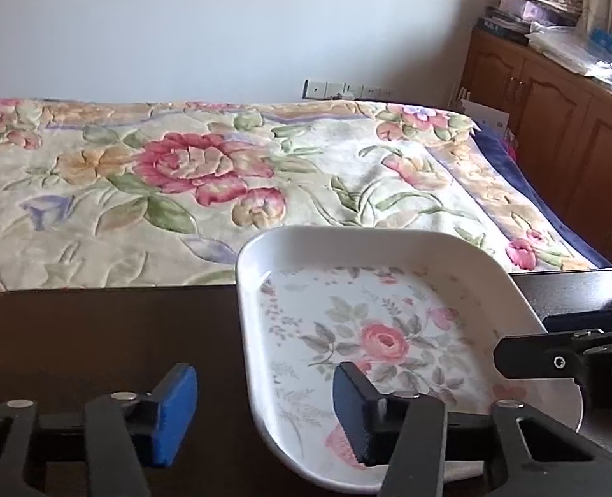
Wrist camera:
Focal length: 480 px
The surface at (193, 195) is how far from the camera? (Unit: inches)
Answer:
Approximately 31.4 inches.
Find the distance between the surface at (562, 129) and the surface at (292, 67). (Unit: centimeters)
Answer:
Roughly 110.1 centimeters in a straight line.
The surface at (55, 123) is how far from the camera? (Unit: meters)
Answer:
The depth is 0.928 meters.
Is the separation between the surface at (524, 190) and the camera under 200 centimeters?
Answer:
Yes.
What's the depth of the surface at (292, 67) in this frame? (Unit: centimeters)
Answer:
About 187.9 centimeters.
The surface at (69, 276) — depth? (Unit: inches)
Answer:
Maybe 23.0 inches.
